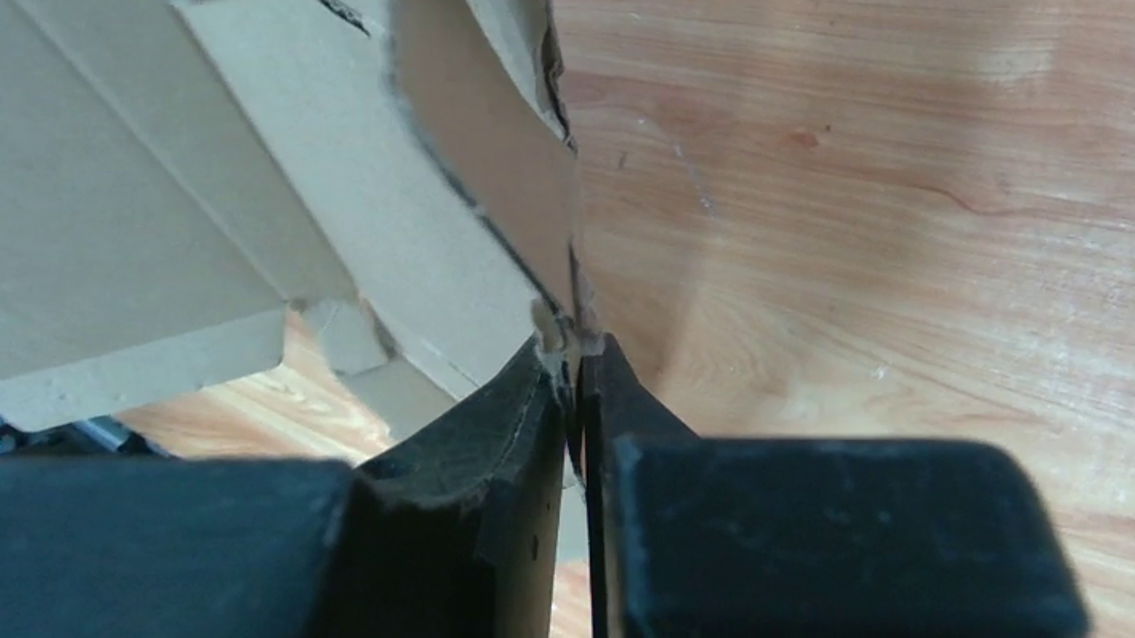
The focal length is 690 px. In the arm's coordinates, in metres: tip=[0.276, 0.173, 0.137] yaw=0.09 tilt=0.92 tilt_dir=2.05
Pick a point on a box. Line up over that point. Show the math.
Box: pixel (144, 200)
Where the gripper would land: (737, 289)
Gap right in the image ≈ -0.187 m
Gap up in the image ≈ 0.035 m
Image right, in the arm's axes = (cos(yaw), sin(yaw)) = (cos(0.09), sin(0.09)) = (0.996, 0.090)
Image up, in the arm's axes = (-sin(yaw), cos(yaw)) = (-0.090, 0.996)
Move = gap right · image right + gap up · image up = -0.187 · (0.996, 0.090) + 0.035 · (-0.090, 0.996) = (-0.189, 0.018) m
Target = tip + move = (0.276, 0.173) + (-0.189, 0.018) = (0.087, 0.191) m
Distance to move = √((-0.189)² + 0.018²) = 0.190 m
Already lined up (within 0.02 m)? 0.190 ≥ 0.02, so no
